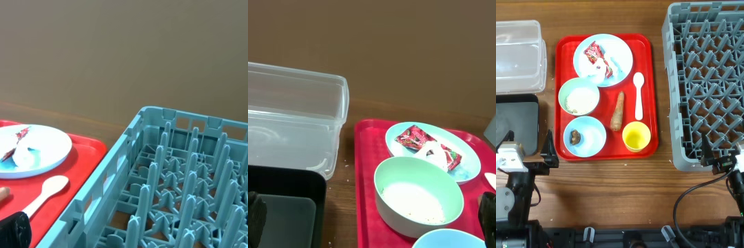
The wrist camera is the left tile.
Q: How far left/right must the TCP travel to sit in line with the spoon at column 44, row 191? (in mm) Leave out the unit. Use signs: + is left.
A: 159
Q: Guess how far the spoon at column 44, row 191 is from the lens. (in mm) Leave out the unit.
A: 372
